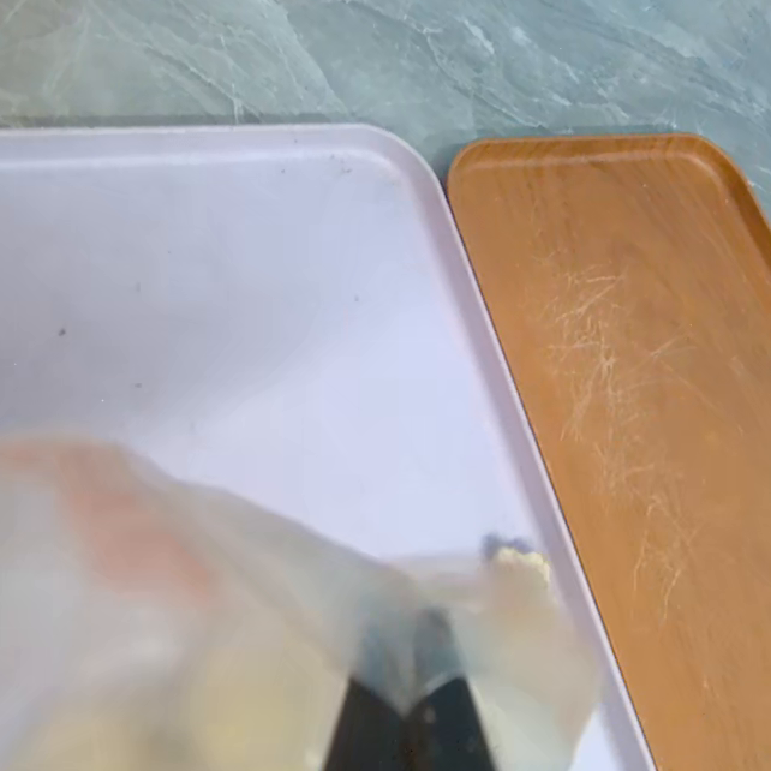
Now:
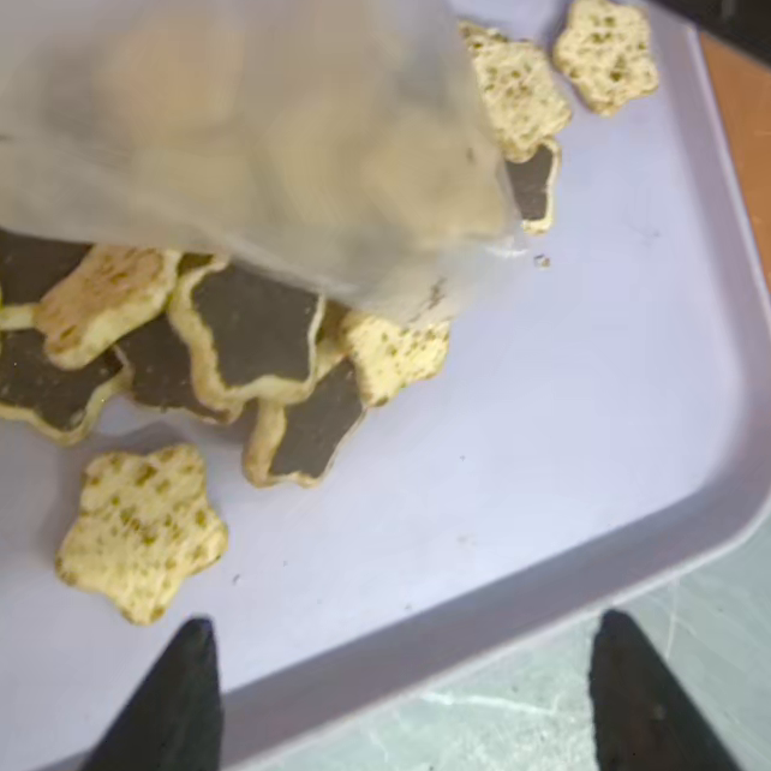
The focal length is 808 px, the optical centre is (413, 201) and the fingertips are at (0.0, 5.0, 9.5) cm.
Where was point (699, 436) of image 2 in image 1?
out of view
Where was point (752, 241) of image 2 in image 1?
[640, 731]
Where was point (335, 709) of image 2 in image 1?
out of view
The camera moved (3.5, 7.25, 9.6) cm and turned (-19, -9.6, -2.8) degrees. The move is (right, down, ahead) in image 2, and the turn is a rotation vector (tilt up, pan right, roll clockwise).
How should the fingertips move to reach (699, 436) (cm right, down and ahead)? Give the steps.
In image 1: out of view, so can't triangulate
Estimated depth: about 20.9 cm
Right of the camera: about 7.4 cm
Down from the camera: about 5.7 cm
Offset = (right, down, depth) - fingertips = (7.4, 5.7, 20.9) - (0.0, 5.0, 9.5) = (7.4, 0.7, 11.4) cm
Would the fingertips close on that exact spot? no
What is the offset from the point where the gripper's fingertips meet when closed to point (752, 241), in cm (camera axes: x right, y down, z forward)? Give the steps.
In image 1: (640, 731)
Lens distortion: small, but non-square pixels can throw off triangulation
Estimated depth: about 21.4 cm
Right of the camera = (x - centre x) * depth / focal length = (752 - 413) * 21.4 / 808 = 9.0 cm
Down from the camera = (y - centre y) * depth / focal length = (241 - 201) * 21.4 / 808 = 1.1 cm
Offset = (right, down, depth) - fingertips = (9.0, 1.1, 21.4) - (0.0, 5.0, 9.5) = (9.0, -3.9, 11.9) cm
Would the fingertips close on that exact spot? no
